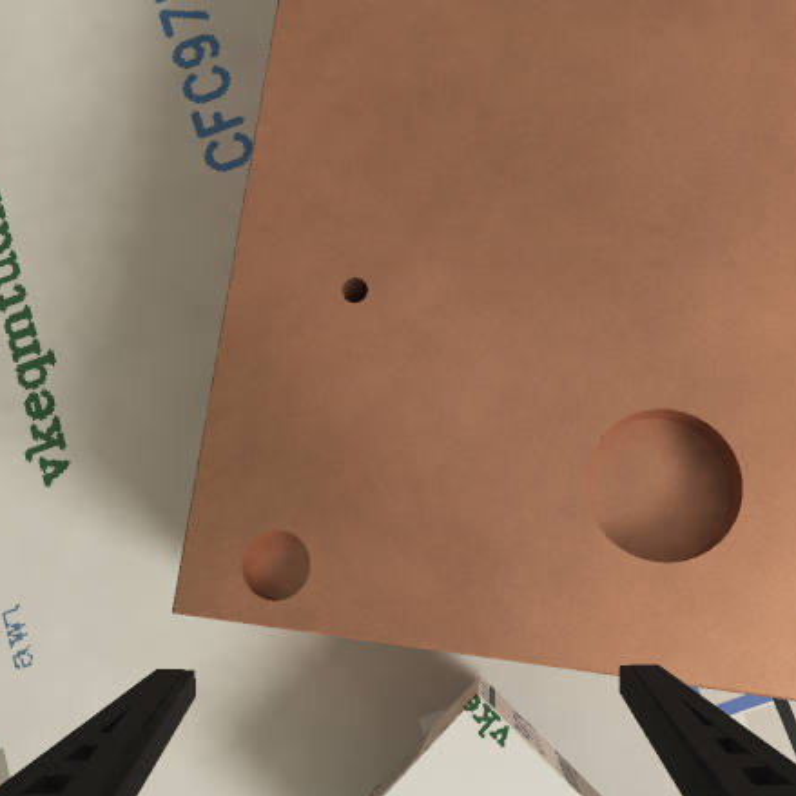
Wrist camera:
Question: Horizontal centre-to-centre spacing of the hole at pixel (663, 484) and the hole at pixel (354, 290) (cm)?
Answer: 7.8 cm

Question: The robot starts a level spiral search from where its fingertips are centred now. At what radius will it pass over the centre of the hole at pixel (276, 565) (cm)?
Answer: 3.7 cm

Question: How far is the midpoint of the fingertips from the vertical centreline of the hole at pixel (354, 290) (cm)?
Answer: 8.0 cm

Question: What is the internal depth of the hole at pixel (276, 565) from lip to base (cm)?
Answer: 0.7 cm

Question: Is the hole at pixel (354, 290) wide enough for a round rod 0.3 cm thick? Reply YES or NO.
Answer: YES

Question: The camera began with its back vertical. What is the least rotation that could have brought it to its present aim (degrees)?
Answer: 76°

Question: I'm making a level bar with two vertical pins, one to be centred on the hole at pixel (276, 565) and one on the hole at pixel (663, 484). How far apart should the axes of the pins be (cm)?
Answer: 8.2 cm

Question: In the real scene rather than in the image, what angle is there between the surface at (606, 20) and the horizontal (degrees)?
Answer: 0°

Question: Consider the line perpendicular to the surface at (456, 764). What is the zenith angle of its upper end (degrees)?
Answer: 0°

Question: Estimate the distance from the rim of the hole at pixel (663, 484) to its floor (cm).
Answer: 1.0 cm

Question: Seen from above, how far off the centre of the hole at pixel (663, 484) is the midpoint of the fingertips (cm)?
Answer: 6.0 cm

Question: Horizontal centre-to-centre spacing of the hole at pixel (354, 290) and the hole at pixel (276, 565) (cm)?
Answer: 6.2 cm

